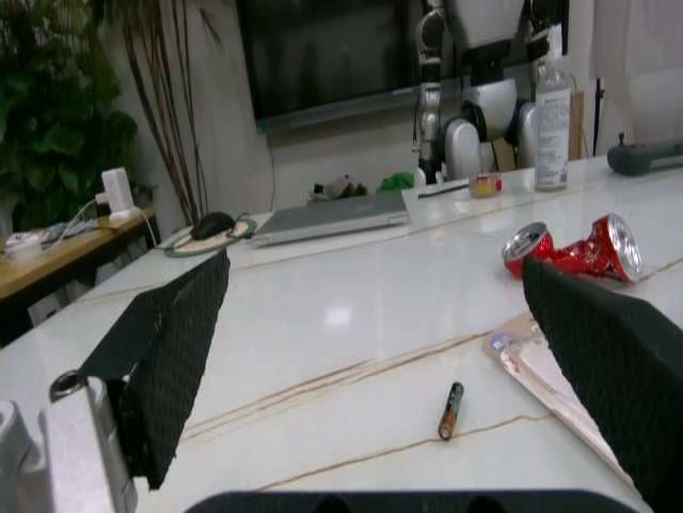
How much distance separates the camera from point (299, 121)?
2279 mm

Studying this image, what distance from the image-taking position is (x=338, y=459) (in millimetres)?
245

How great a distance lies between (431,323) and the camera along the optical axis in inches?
14.37

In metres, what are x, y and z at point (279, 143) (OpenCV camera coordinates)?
(-0.413, -0.607, 2.470)

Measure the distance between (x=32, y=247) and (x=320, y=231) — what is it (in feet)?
3.661

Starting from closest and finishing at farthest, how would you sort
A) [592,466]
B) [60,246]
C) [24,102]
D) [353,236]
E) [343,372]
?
[592,466] < [343,372] < [353,236] < [60,246] < [24,102]

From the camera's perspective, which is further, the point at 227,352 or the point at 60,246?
the point at 60,246

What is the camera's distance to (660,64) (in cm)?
147.9

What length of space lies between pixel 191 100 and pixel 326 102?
88.6cm

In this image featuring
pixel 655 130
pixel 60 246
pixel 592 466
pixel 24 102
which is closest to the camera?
pixel 592 466

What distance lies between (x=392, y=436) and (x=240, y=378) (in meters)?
0.164

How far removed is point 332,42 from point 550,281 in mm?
2303

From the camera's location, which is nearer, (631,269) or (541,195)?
(631,269)

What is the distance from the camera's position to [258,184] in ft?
8.372

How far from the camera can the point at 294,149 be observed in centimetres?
247.0

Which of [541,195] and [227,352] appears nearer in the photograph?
[227,352]

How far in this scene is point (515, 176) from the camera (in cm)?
76.6

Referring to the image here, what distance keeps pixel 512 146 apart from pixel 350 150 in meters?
1.518

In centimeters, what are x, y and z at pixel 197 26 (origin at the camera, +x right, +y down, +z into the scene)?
(-93.7, -116.7, 231.9)

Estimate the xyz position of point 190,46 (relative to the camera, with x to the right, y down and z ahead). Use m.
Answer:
(-1.002, -1.080, 2.356)

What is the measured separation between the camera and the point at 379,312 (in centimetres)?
40.1

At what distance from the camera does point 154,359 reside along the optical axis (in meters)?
0.076

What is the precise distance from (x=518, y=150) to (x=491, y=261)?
681 millimetres
